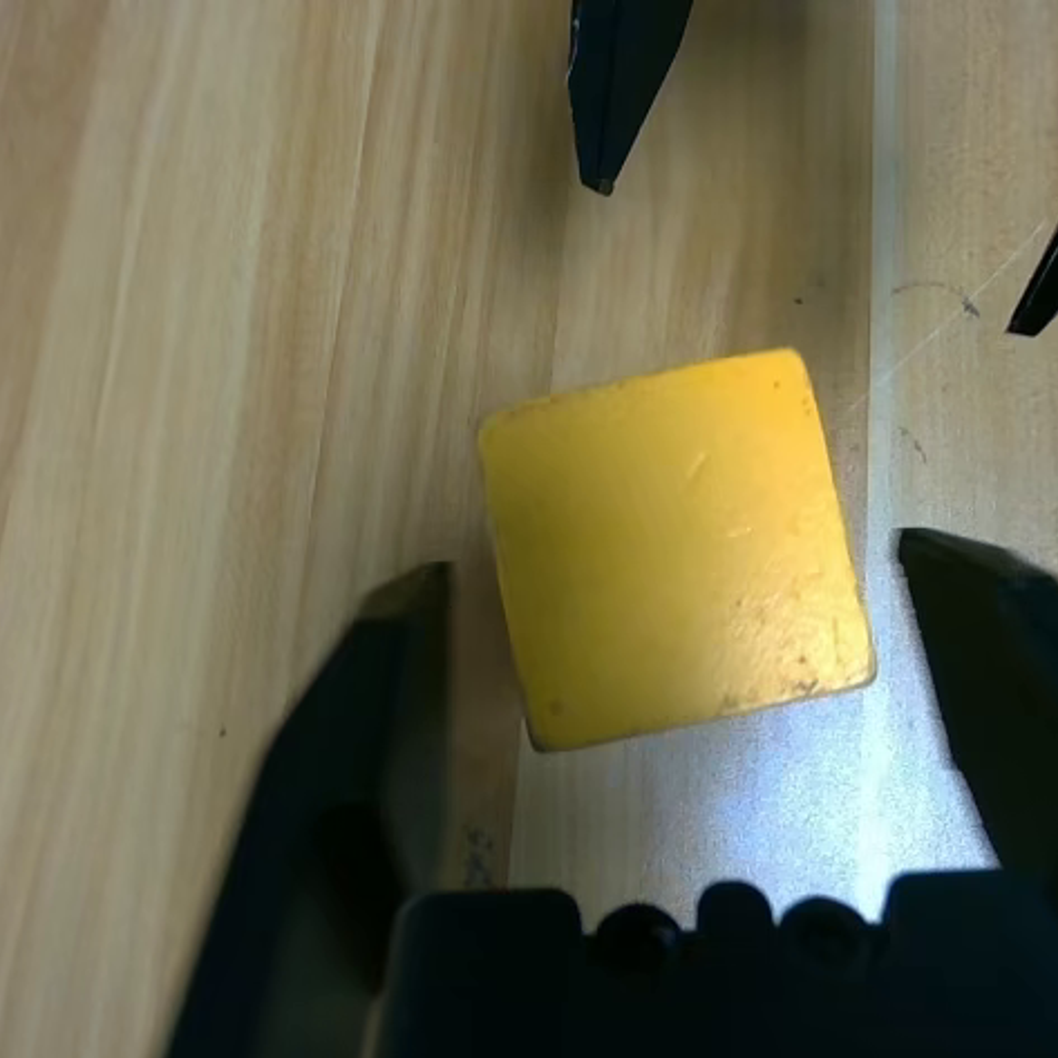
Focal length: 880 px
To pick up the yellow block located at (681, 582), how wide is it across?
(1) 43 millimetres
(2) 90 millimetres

1

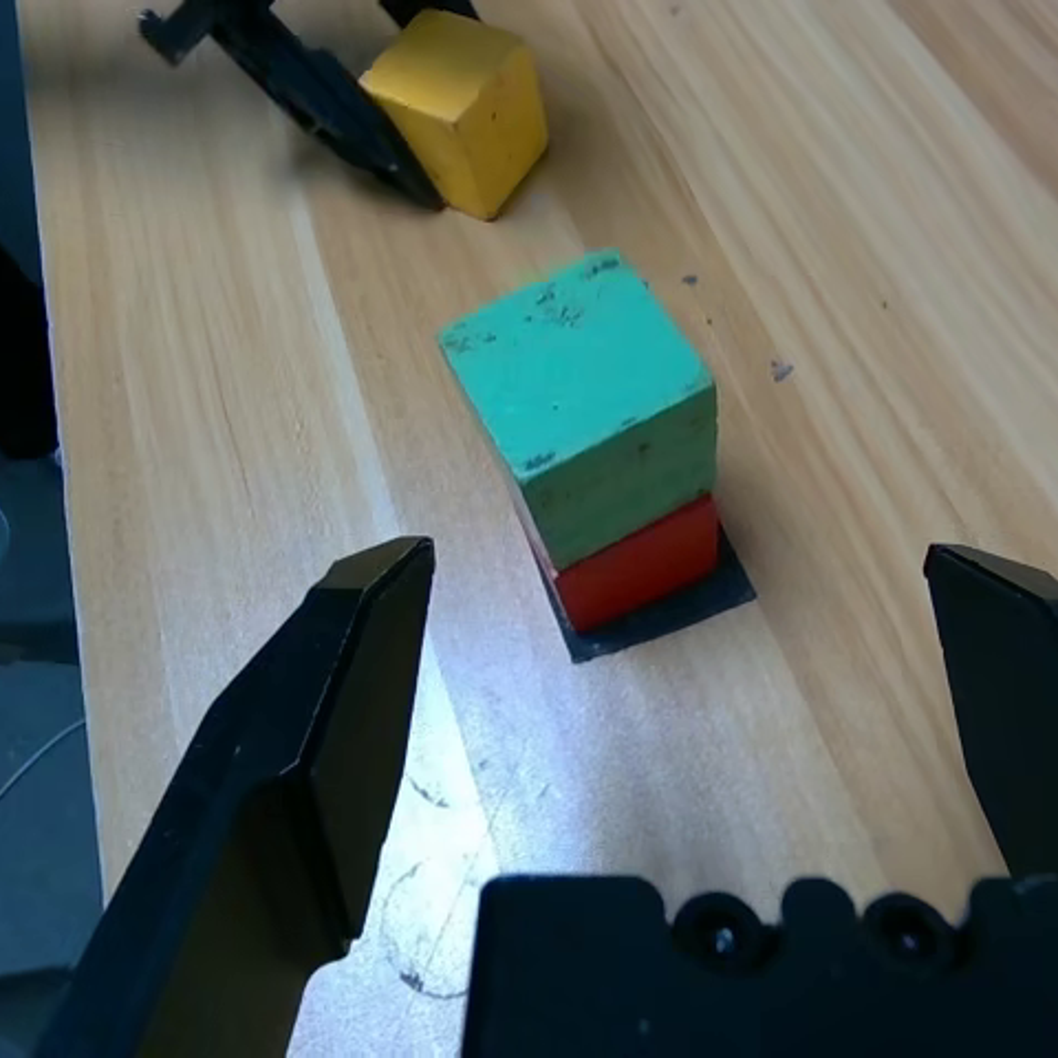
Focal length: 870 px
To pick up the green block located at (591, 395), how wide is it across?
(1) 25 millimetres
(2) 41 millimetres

2

